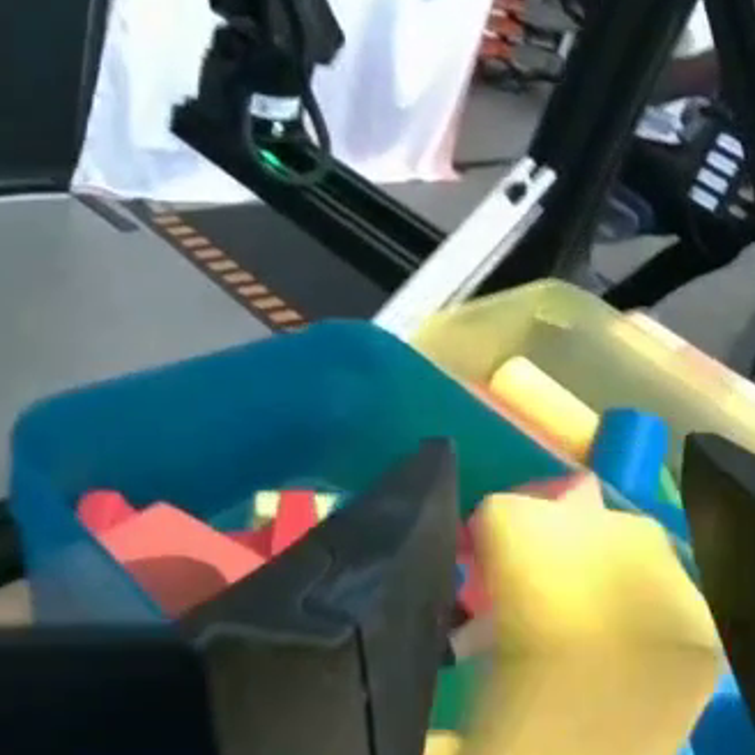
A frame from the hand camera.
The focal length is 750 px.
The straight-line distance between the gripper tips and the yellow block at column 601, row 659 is 1.1 in.
